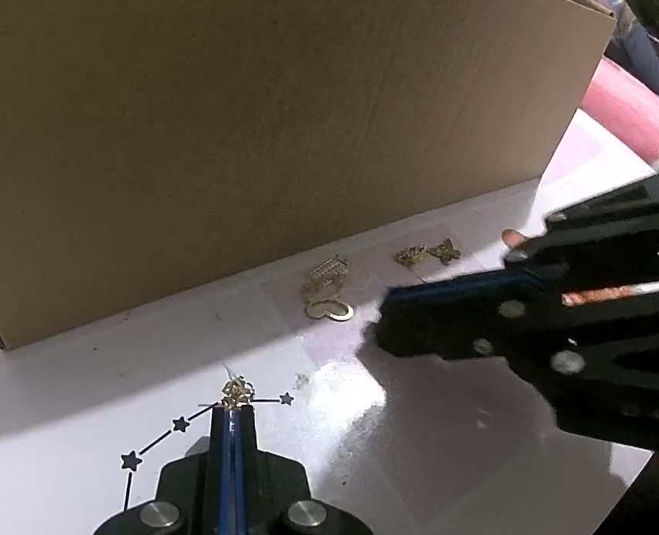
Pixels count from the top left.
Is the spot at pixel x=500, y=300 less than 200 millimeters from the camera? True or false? true
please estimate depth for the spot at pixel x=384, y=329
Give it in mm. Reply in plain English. About 153 millimeters.
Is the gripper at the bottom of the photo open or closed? The gripper's jaws look closed, with a small gold piece at their tip.
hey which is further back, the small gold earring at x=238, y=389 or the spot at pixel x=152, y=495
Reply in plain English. The small gold earring at x=238, y=389, I'd say.
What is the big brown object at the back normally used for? It is a cardboard box, normally used for storing or shipping things.
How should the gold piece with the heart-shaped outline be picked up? Grip it gently by its edge, since it looks thin and delicate and could bend.
